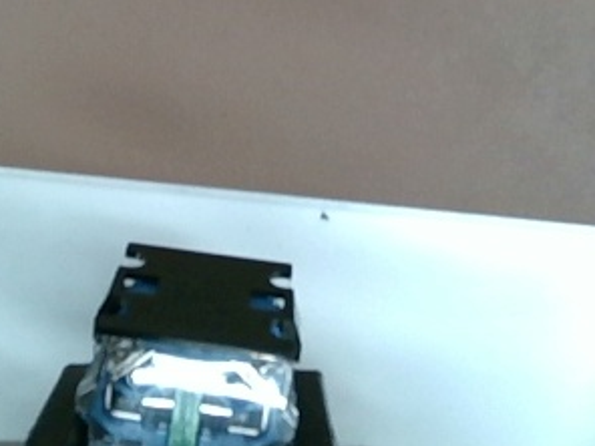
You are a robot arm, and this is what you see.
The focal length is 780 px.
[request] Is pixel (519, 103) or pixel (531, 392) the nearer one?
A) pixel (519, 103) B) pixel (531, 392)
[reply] B
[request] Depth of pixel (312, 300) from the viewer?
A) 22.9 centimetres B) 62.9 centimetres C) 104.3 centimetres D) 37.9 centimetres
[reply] A
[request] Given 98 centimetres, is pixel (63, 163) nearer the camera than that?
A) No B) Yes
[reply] B
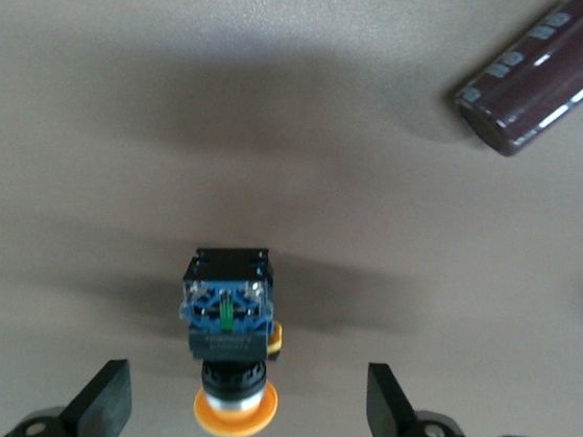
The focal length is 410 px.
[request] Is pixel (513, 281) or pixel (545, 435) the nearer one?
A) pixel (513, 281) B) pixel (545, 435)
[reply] A
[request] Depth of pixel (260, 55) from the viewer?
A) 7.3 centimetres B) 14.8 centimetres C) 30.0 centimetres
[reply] B
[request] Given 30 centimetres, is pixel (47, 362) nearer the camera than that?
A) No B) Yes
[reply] B
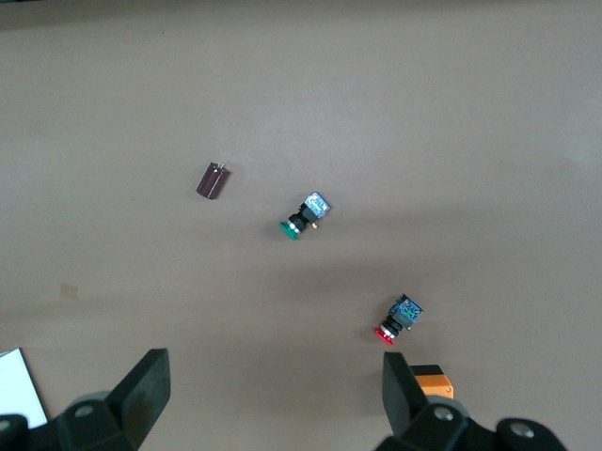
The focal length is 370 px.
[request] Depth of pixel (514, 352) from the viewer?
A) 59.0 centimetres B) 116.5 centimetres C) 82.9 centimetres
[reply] A
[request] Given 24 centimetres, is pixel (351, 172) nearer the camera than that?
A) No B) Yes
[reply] A
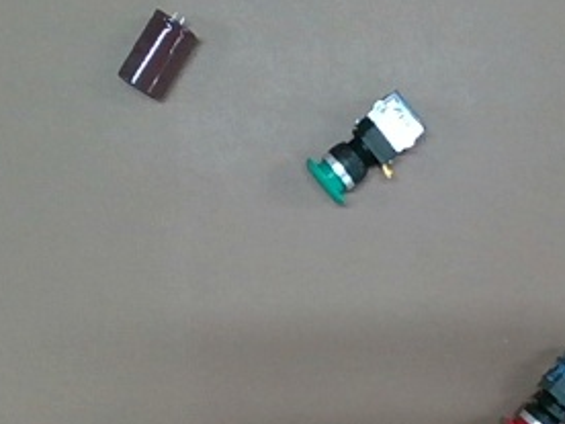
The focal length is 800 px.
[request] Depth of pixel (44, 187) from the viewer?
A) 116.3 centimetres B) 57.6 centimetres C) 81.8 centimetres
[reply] B
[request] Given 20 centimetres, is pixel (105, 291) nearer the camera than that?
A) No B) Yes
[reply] A
